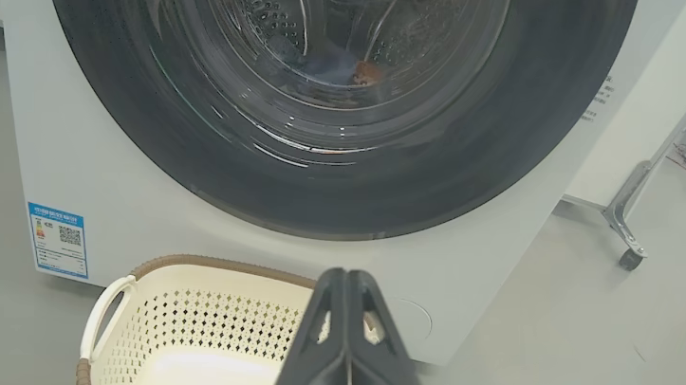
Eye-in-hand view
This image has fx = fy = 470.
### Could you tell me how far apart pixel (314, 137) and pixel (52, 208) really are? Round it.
I get 30 centimeters.

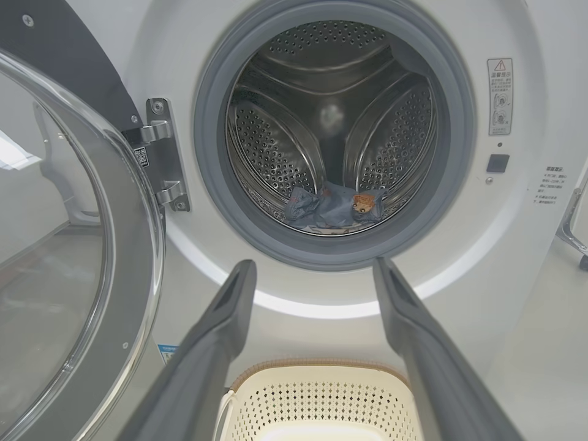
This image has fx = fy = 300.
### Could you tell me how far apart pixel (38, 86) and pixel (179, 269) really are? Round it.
I get 27 centimeters.

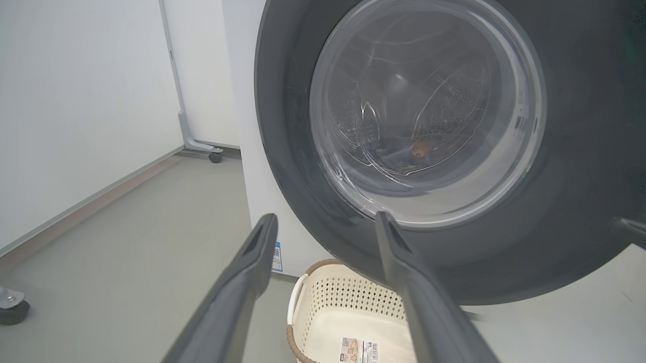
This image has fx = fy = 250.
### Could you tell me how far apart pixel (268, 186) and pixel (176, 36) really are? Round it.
I get 84 centimeters.

